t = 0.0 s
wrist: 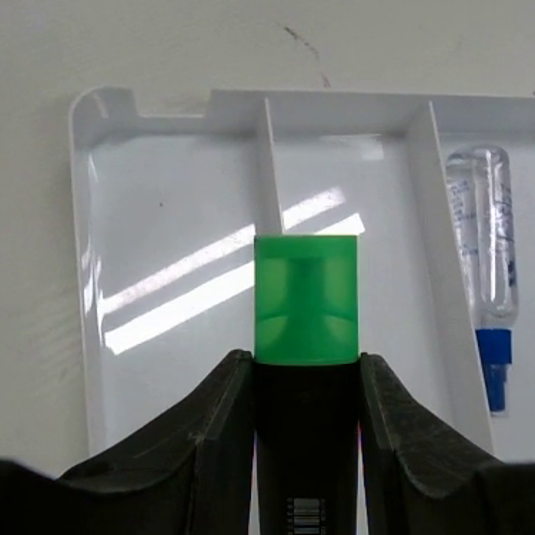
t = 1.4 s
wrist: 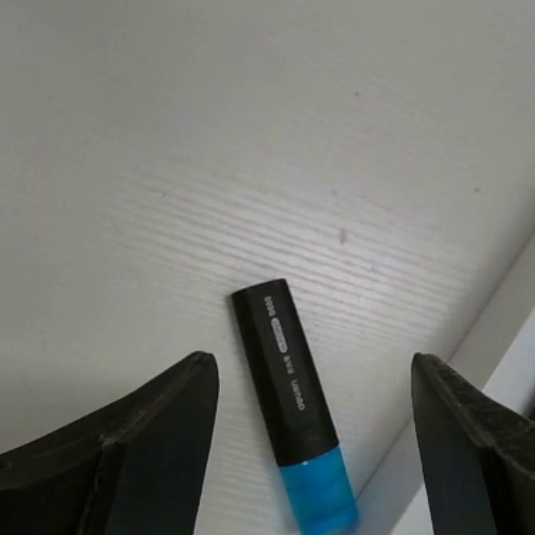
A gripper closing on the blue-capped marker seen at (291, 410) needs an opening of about 2.6 cm.
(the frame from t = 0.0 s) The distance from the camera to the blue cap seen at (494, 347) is 25.3 cm.
